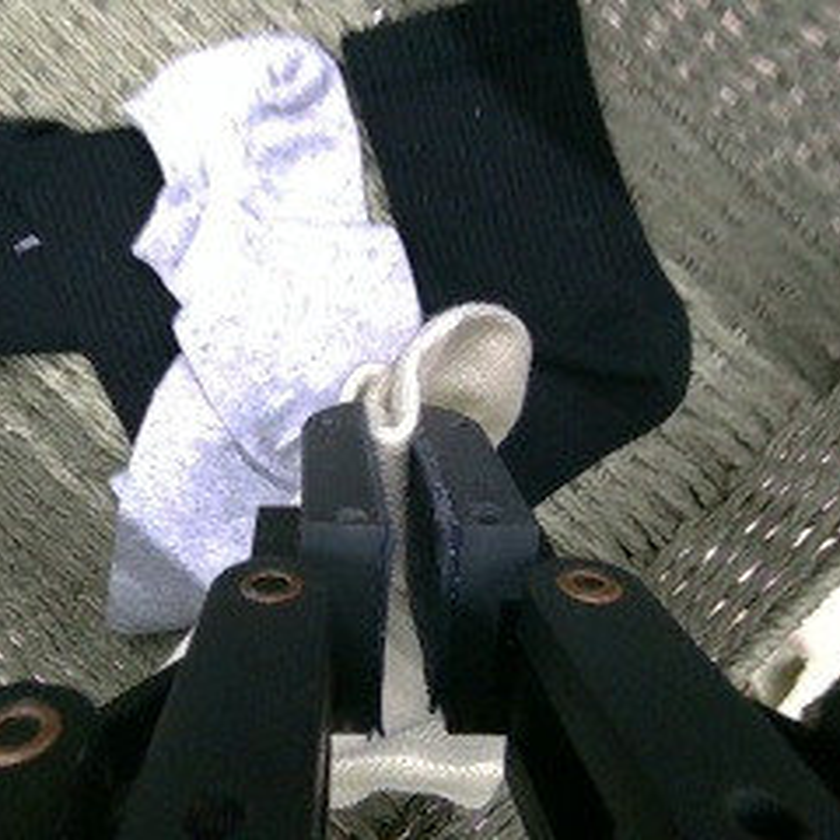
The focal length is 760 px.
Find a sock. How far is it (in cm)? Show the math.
Pixel: (470, 78)
Opposite edges: (417, 279), (628, 204)
Apparent span = sqrt((628 - 417)^2 + (279 - 204)^2) = 224 px
Real span: about 7.2 cm
Depth = focal length * real span / apparent span = 760 * 7.2 / 224 = 24.4 cm
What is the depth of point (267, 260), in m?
0.226
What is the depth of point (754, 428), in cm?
24.5
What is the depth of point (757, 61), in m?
0.204
